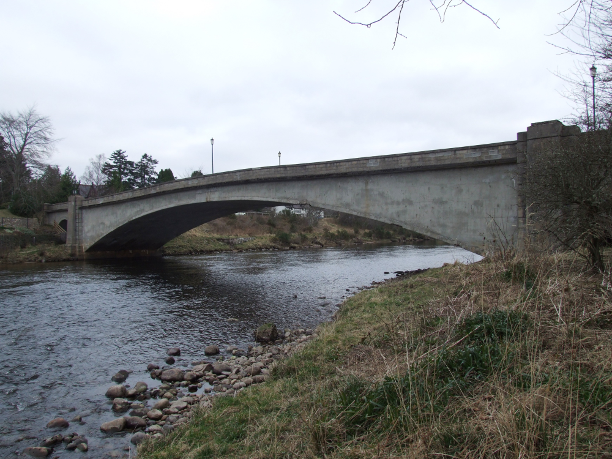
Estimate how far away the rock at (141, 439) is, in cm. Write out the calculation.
Endpoints: (131, 442), (145, 433)
True size ≈ 22.5 cm
Size in pixels = √((145 − 131)² + (442 − 433)²) = 17 px
Focal length ≈ 380 px
Distance from the camera = focal length × true size / size in pixels = 380 × 22.5 / 17 = 502.9 cm
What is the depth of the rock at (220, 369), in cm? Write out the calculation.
Endpoints: (212, 368), (231, 368)
True size ≈ 35.8 cm
Size in pixels = 231 − 212 = 19 px
Distance from the camera = focal length × true size / size in pixels = 380 × 35.8 / 19 = 716.0 cm
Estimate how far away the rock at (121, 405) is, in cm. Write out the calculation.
Endpoints: (112, 405), (129, 405)
True size ≈ 27.0 cm
Size in pixels = 129 − 112 = 17 px
Distance from the camera = focal length × true size / size in pixels = 380 × 27.0 / 17 = 603.5 cm
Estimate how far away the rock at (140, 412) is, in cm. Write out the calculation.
Endpoints: (129, 412), (147, 412)
True size ≈ 27.6 cm
Size in pixels = 147 − 129 = 18 px
Distance from the camera = focal length × true size / size in pixels = 380 × 27.6 / 18 = 582.7 cm
